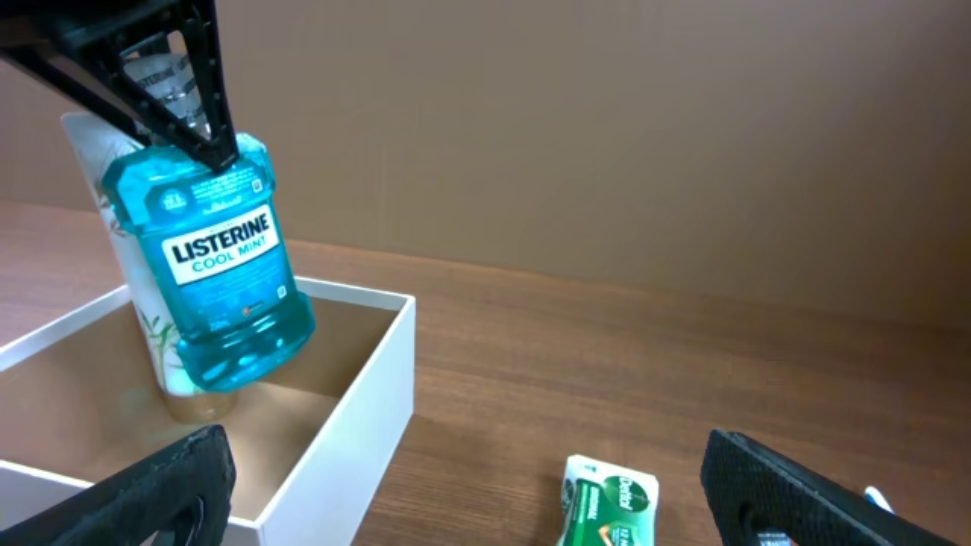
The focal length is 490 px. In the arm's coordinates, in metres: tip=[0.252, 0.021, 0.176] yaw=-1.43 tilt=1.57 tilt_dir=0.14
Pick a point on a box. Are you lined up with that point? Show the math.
Box: pixel (55, 422)
Spot straight below the gripper: below the picture
Offset right in the picture ≈ -0.232 m
Offset up in the picture ≈ 0.143 m
Picture right, in the arm's axes = (cos(yaw), sin(yaw)) = (cos(-1.43), sin(-1.43)) = (0.140, -0.990)
Picture up, in the arm's axes = (-sin(yaw), cos(yaw)) = (0.990, 0.140)
Move = offset right · picture right + offset up · picture up = -0.232 · (0.140, -0.990) + 0.143 · (0.990, 0.140) = (0.109, 0.250) m
Goal = tip + move = (0.252, 0.021) + (0.109, 0.250) = (0.361, 0.271) m
Distance to move = √(0.109² + 0.250²) = 0.273 m
Lined up (within 0.02 m)? 0.273 ≥ 0.02, so no
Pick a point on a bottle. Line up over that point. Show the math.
Bottle: pixel (197, 213)
Spot straight below the gripper: below the picture
Offset right in the picture ≈ -0.134 m
Offset up in the picture ≈ 0.149 m
Picture right, in the arm's axes = (cos(yaw), sin(yaw)) = (cos(-1.43), sin(-1.43)) = (0.140, -0.990)
Picture up, in the arm's axes = (-sin(yaw), cos(yaw)) = (0.990, 0.140)
Move = offset right · picture right + offset up · picture up = -0.134 · (0.140, -0.990) + 0.149 · (0.990, 0.140) = (0.129, 0.154) m
Goal = tip + move = (0.252, 0.021) + (0.129, 0.154) = (0.381, 0.175) m
Distance to move = √(0.129² + 0.154²) = 0.201 m
Lined up before the move (within 0.02 m)? 0.201 ≥ 0.02, so no
